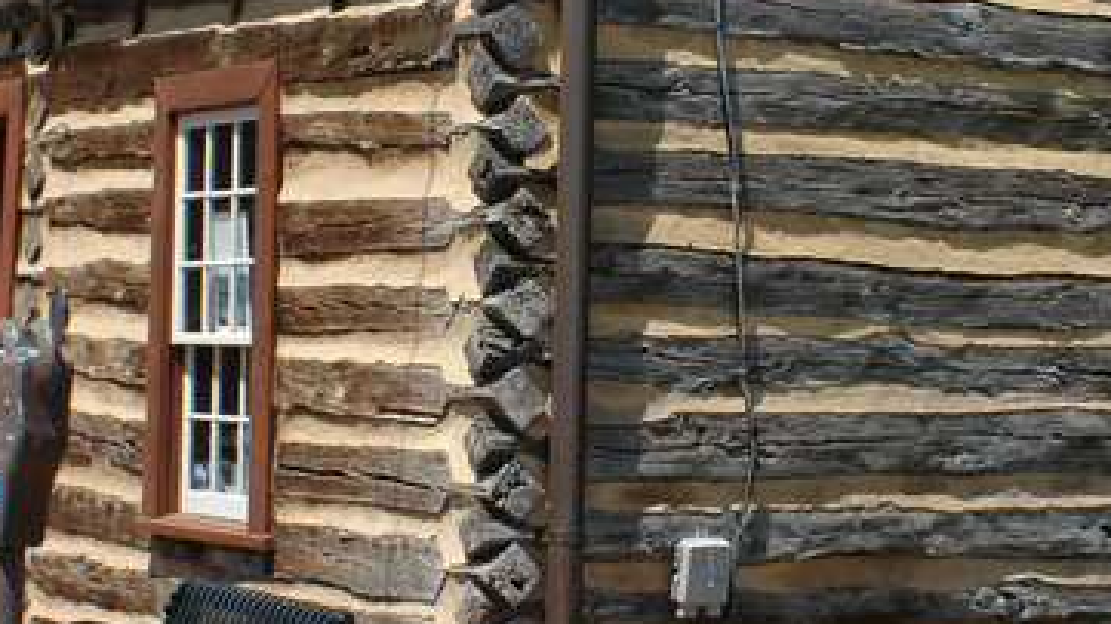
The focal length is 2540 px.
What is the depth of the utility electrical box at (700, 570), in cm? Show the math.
Endpoints: (705, 533), (705, 617)
Real size ≈ 27.3 cm
Size in the image = 617 − 533 = 84 px
Depth = focal length × real size ÷ size in the image = 2540 × 27.3 ÷ 84 = 825.5 cm
